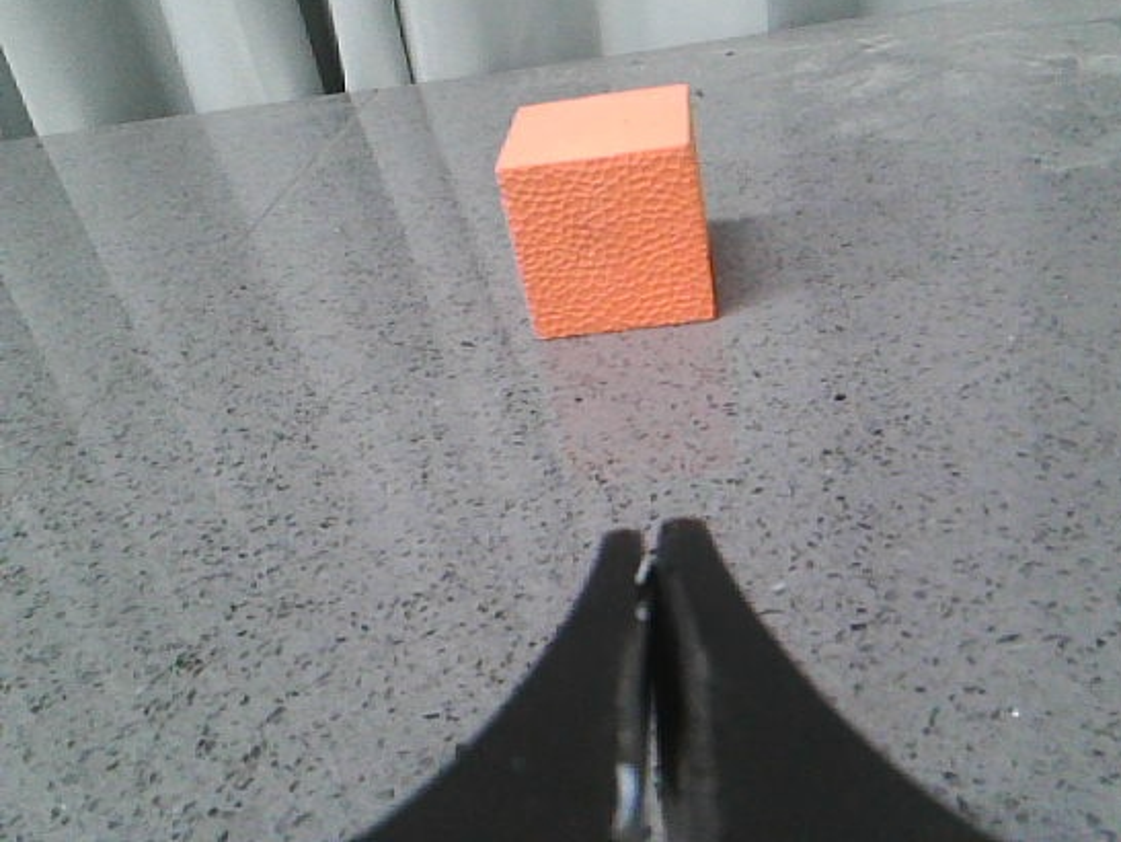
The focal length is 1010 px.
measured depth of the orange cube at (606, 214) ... 30 cm
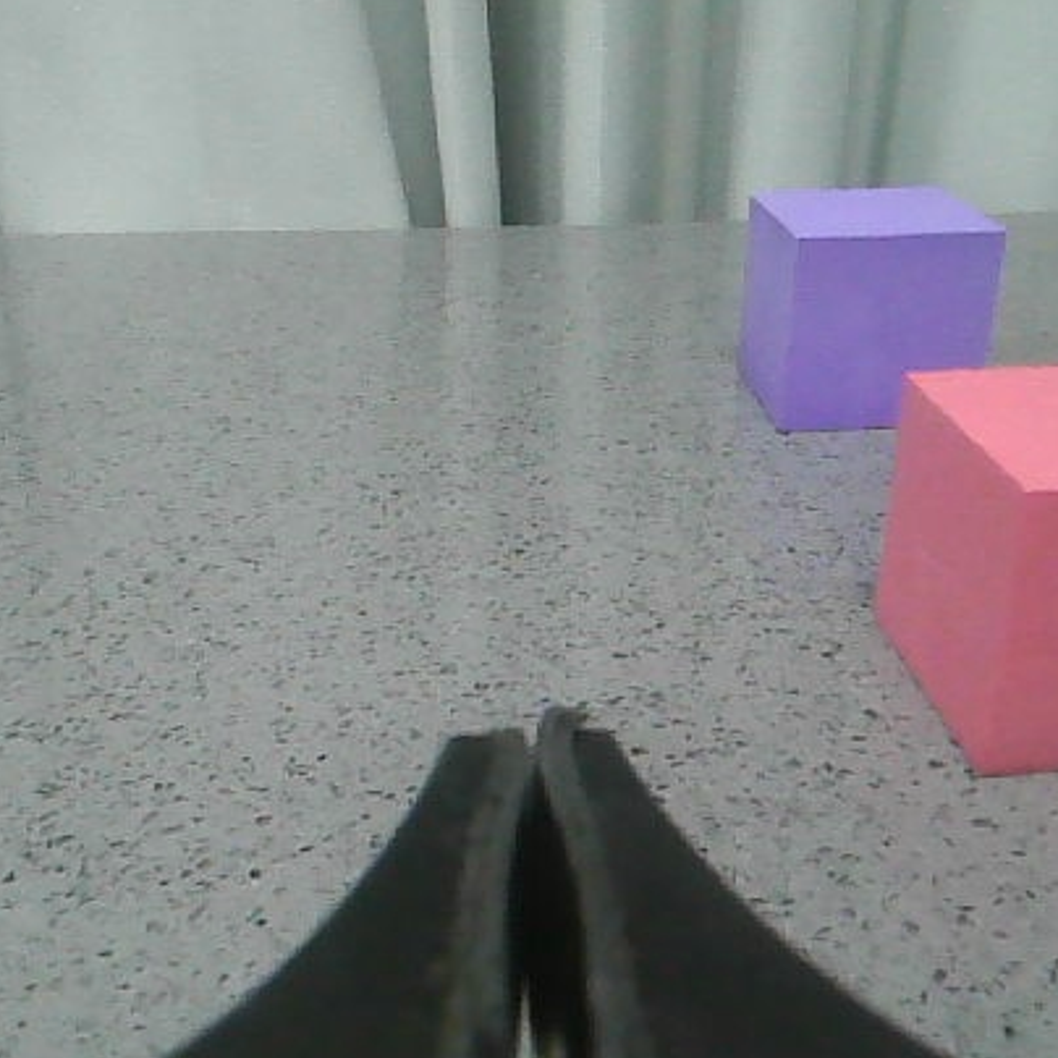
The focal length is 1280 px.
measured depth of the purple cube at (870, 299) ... 37 cm
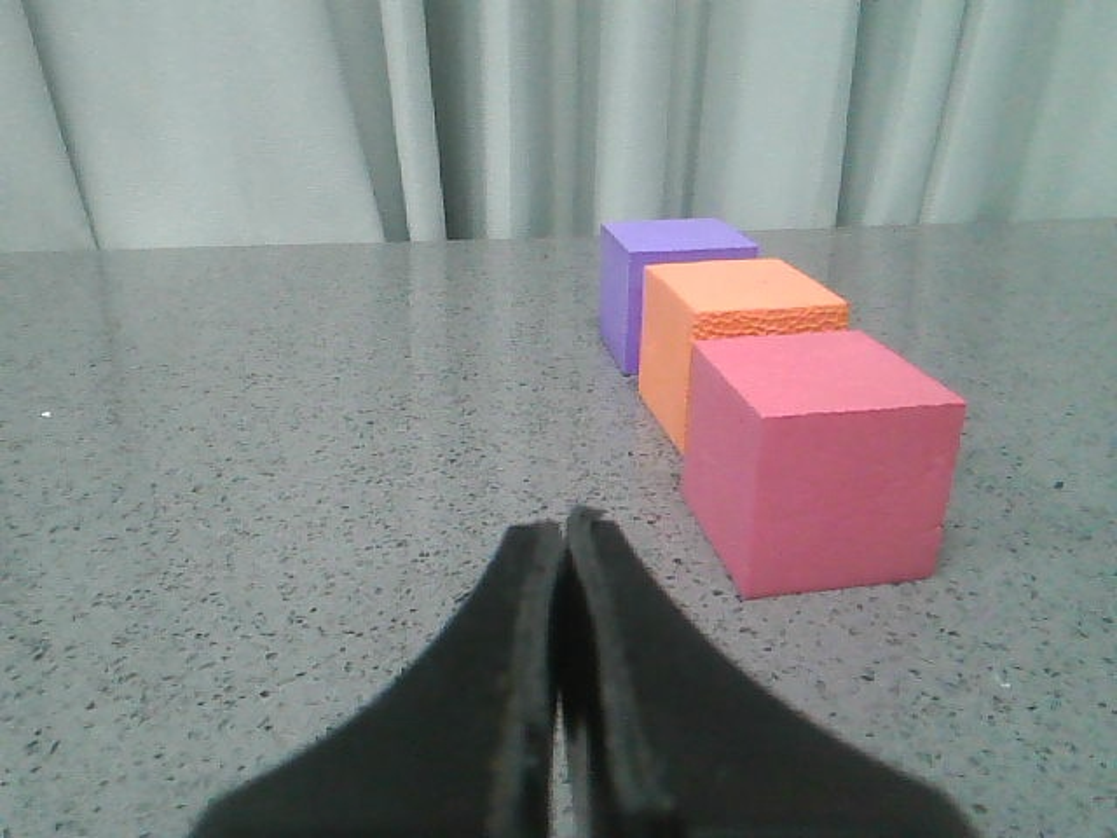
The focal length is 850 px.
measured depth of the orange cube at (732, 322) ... 31 cm
